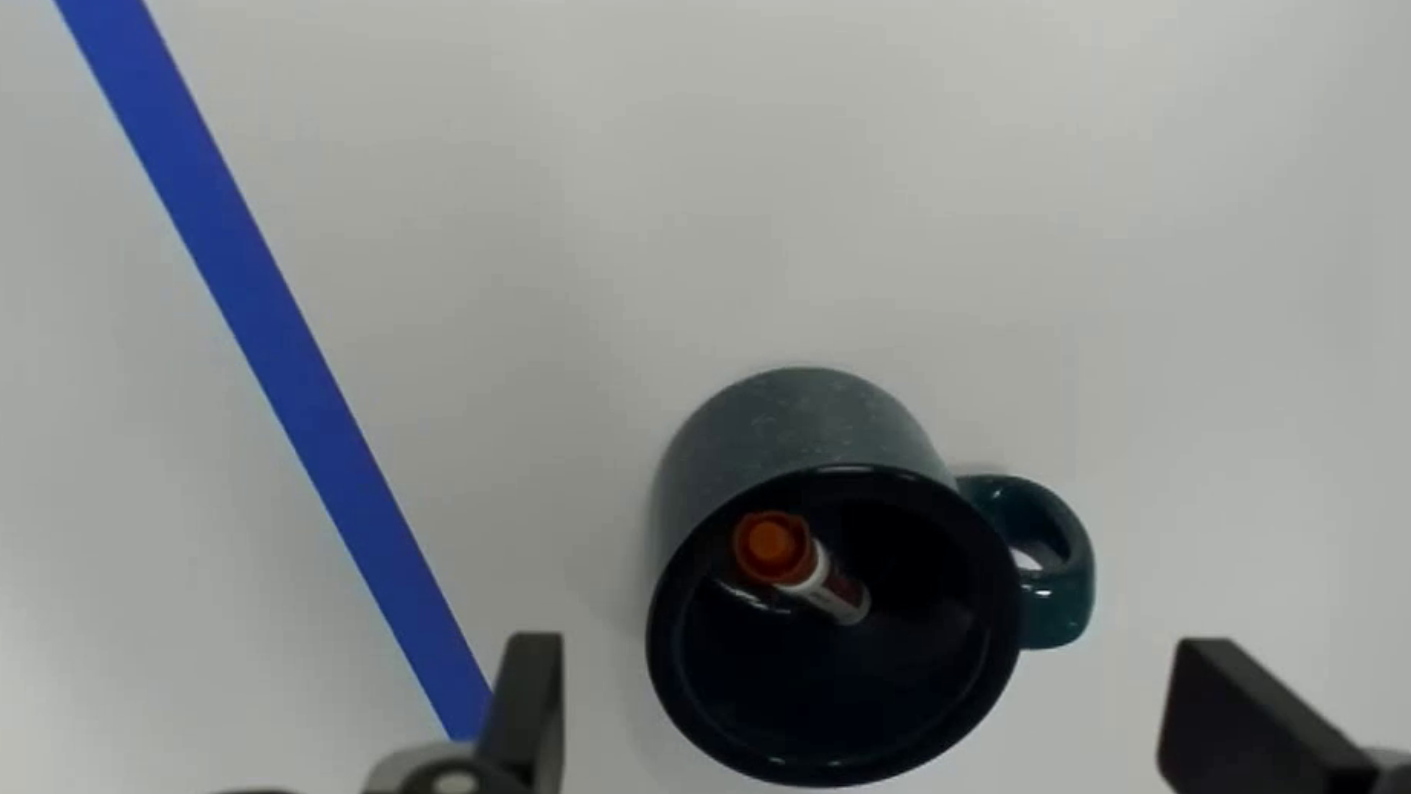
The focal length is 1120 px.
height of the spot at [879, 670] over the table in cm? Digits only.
5.7

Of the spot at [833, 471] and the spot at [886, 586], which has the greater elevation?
spot at [833, 471]

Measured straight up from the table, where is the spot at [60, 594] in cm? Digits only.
0.0

